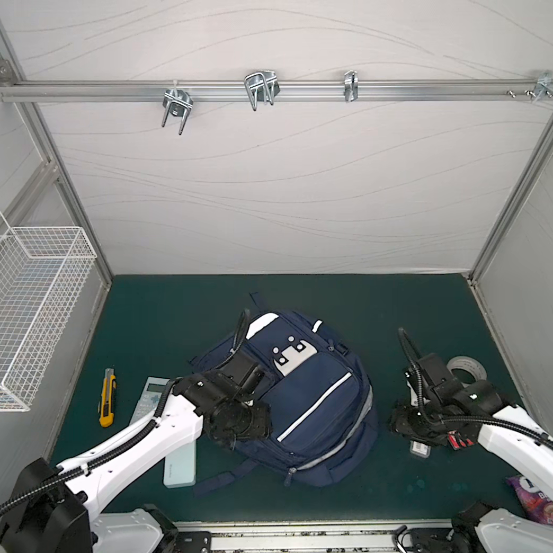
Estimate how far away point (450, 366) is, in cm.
99.5
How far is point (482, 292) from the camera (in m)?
1.276
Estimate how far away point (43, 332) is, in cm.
64.6
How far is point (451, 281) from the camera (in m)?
1.262
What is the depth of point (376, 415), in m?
0.897
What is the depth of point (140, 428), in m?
0.503
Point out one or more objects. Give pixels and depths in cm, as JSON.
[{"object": "mint green pencil case", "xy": [180, 465], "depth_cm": 83.9}, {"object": "white wire basket", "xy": [26, 283], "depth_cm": 78.0}, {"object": "green mat", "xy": [130, 306], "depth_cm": 120.2}]
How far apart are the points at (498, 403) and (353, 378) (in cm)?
38.1
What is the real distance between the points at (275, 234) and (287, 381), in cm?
45.6
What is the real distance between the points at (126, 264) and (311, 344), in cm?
66.0
